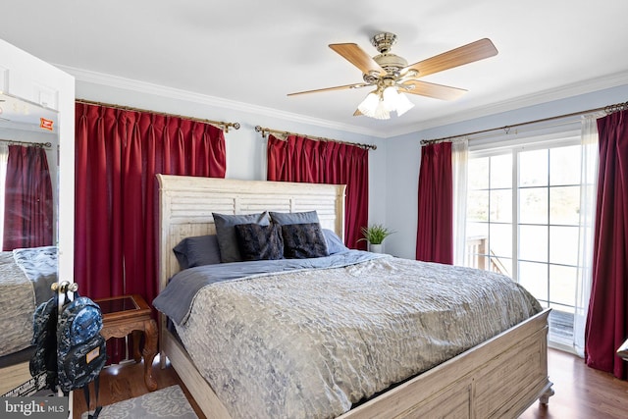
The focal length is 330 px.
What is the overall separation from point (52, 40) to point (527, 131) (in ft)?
13.3

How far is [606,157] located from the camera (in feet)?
8.85

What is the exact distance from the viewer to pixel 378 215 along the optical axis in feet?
15.5

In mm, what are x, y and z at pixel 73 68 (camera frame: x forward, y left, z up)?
(2562, 1896, 1112)

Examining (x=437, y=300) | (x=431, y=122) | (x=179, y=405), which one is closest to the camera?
(x=437, y=300)

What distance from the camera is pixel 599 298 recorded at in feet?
8.96

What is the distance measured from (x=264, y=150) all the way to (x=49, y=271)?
8.08 ft

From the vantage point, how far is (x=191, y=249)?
9.02ft

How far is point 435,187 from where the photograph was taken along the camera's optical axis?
13.1 feet

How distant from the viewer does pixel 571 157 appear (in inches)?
122

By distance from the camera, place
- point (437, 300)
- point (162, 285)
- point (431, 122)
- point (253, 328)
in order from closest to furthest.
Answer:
point (253, 328) < point (437, 300) < point (162, 285) < point (431, 122)

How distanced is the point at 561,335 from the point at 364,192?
2601 mm

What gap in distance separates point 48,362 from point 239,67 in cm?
220

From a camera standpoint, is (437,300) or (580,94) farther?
(580,94)

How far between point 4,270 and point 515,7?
2.79 m

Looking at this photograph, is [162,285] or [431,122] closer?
[162,285]

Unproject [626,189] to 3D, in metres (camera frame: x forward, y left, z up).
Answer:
(2.58, -2.48, 0.16)

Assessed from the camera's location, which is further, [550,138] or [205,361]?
[550,138]

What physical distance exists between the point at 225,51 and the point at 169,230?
1.55m

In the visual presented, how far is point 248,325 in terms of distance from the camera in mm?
1477

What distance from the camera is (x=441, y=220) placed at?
3934 mm

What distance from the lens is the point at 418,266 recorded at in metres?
2.61

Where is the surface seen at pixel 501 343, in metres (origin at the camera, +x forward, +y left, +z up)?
(1.83, -1.06, -0.76)
